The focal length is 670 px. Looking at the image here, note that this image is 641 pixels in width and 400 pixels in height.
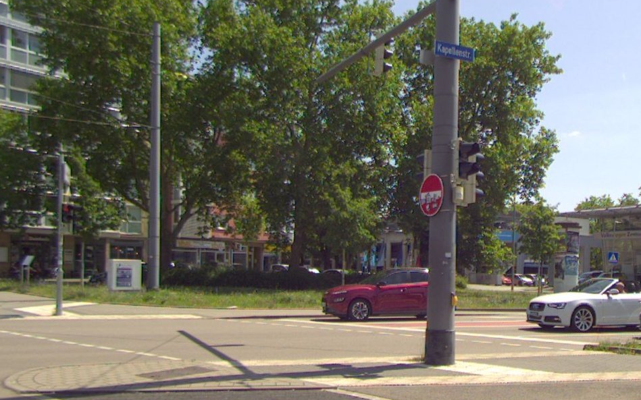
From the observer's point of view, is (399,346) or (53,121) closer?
(399,346)

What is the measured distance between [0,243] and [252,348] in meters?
45.0

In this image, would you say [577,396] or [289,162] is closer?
[577,396]

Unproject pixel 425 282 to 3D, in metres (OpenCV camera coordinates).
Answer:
(3.22, 2.43, 20.02)

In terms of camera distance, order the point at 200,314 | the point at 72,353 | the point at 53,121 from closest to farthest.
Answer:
the point at 72,353
the point at 200,314
the point at 53,121

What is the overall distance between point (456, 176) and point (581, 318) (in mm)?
7730

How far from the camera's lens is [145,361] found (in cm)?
891

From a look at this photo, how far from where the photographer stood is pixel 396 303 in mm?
19819

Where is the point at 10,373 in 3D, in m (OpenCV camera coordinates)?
(-3.51, 1.93, 8.10)

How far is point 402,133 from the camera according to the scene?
38.3 meters

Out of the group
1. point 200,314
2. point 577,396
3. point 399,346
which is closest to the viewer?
point 577,396

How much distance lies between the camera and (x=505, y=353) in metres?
10.2

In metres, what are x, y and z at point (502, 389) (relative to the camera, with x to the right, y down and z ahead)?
(2.14, 2.13, 7.45)

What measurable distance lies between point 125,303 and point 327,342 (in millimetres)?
12170

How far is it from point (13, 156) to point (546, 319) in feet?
112

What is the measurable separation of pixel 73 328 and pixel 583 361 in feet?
33.0

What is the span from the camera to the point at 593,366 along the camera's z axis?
889 centimetres

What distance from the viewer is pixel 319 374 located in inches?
323

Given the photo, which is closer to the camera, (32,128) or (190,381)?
(190,381)

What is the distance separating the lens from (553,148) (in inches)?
1563

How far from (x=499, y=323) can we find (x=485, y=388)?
30.9ft

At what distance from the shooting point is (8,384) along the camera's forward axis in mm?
7509

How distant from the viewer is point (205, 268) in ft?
136
